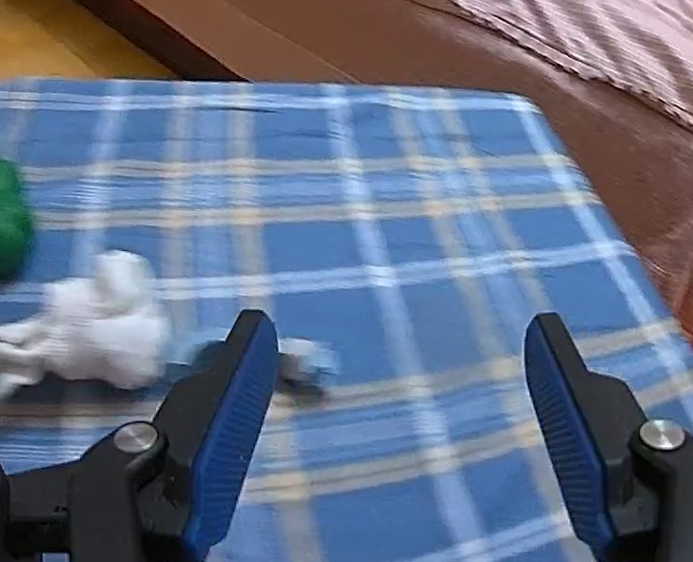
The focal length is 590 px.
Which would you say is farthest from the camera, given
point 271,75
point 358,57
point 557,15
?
point 271,75

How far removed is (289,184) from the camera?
33.7 centimetres

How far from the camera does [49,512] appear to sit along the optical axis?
0.244ft

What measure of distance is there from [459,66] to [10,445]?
2.435 ft

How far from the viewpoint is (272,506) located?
0.743ft

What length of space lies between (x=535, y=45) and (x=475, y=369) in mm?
603

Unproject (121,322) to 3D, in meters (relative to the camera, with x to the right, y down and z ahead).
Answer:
(-0.093, 0.020, 0.229)

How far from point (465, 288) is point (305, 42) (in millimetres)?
740

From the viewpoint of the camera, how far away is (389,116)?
15.54 inches

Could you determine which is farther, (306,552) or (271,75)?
(271,75)

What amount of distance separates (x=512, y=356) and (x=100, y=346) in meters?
0.194

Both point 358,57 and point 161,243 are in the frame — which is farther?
point 358,57

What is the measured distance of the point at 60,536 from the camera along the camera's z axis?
7.4 cm

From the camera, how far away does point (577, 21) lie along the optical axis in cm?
71.6

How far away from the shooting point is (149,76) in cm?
122.3

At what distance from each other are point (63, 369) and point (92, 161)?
0.151m

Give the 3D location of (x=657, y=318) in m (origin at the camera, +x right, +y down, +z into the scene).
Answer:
(0.183, 0.028, 0.315)

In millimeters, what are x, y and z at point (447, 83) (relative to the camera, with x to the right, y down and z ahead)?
(146, -286, 805)

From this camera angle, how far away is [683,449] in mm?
74

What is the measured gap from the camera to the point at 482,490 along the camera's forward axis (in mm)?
242

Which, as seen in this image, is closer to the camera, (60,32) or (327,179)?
(327,179)

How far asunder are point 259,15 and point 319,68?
15.9 cm

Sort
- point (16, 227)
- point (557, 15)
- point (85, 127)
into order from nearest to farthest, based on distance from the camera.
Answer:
point (16, 227) < point (85, 127) < point (557, 15)
